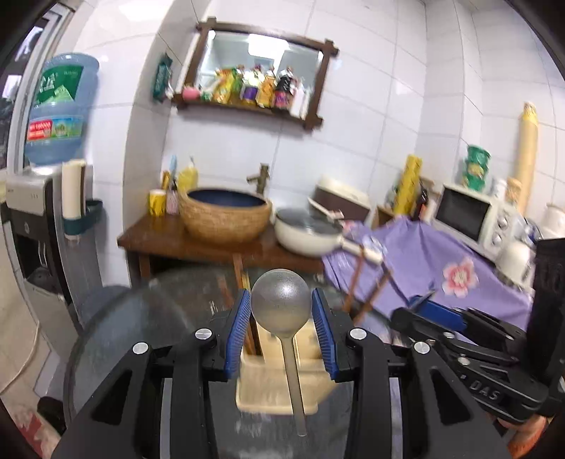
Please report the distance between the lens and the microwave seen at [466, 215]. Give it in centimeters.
About 71.9cm from the camera.
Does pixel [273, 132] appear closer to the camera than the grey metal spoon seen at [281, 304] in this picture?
no
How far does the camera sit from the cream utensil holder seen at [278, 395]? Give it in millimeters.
Around 239mm.
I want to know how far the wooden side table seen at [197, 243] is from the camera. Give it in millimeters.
The depth is 748mm.
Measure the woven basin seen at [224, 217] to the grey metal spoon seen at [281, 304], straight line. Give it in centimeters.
63.3cm or so.
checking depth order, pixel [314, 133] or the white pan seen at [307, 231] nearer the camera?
The white pan seen at [307, 231], by the look of it.
